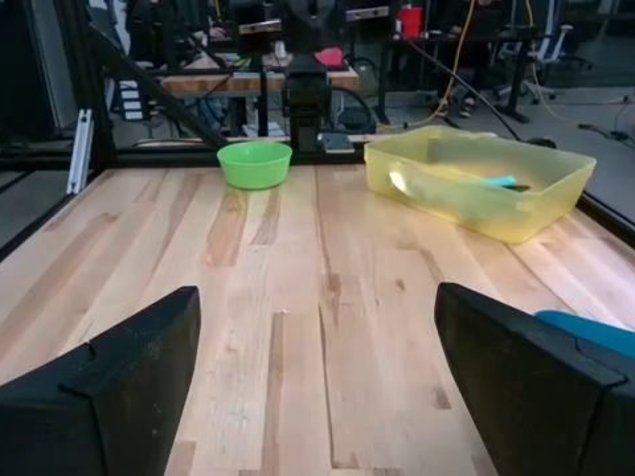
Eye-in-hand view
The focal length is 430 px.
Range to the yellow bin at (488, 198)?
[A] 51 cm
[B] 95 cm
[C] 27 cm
[A] 51 cm
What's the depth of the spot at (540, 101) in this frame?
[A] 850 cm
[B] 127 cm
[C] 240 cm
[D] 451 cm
[D] 451 cm
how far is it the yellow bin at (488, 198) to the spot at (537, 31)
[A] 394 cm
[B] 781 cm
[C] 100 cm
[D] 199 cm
[A] 394 cm
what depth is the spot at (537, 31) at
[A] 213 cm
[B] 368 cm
[B] 368 cm
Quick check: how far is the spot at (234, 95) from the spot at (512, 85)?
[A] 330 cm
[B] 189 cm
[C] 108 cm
[A] 330 cm
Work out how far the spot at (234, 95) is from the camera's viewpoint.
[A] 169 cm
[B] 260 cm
[A] 169 cm
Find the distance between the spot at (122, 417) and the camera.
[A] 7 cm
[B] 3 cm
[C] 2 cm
[A] 7 cm
